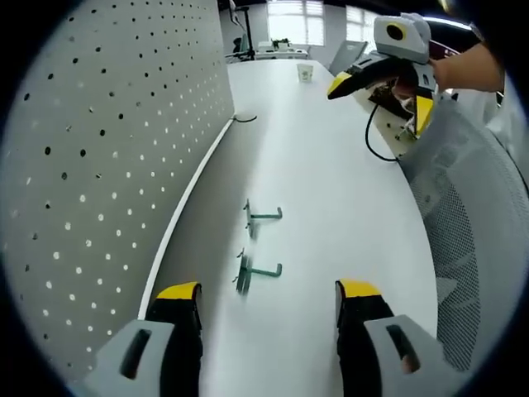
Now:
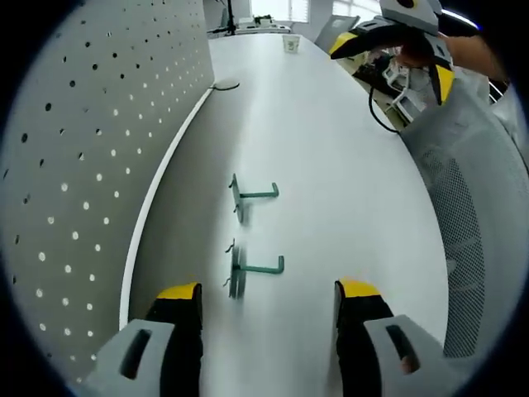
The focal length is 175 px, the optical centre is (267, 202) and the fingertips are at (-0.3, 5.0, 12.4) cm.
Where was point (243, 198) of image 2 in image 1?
[253, 219]
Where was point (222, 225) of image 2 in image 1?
[236, 240]
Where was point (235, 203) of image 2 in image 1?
[247, 221]
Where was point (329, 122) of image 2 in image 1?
[332, 155]
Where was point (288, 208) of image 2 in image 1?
[290, 227]
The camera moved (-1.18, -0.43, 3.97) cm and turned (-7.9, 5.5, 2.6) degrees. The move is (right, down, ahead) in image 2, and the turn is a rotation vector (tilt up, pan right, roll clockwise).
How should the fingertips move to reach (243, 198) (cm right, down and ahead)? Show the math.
Match in image 1: (253, 219)
Lens distortion: small
With the camera's turn undone = (253, 219) rotated by (7.9, -5.5, -2.6) degrees = (236, 196)
Shift in x = 236 - 243 = -7 px, too small to triangulate
Depth by eye ≈ 16.5 cm
Right of the camera = (x - centre x) · depth / focal length = (243 - 267) · 16.5 / 175 = -2.3 cm
Down from the camera = (y - centre y) · depth / focal length = (198 - 202) · 16.5 / 175 = -0.4 cm
From the fingertips = (right, down, depth) - fingertips = (-2.3, -0.4, 16.5) - (-0.3, 5.0, 12.4) = (-2.0, -5.4, 4.1) cm
Between the fingers? no
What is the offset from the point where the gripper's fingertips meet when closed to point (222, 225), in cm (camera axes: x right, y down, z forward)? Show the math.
Match in image 1: (236, 240)
Lens distortion: small
With the camera's turn undone = (236, 240) rotated by (7.9, -5.5, -2.6) degrees = (220, 218)
Shift in y = 218 - 225 = -7 px, too small to triangulate
Depth by eye ≈ 15.2 cm
Right of the camera = (x - centre x) · depth / focal length = (222 - 267) · 15.2 / 175 = -3.9 cm
Down from the camera = (y - centre y) · depth / focal length = (225 - 202) · 15.2 / 175 = 2.0 cm
From the fingertips = (right, down, depth) - fingertips = (-3.9, 2.0, 15.2) - (-0.3, 5.0, 12.4) = (-3.6, -3.0, 2.8) cm
Between the fingers? no
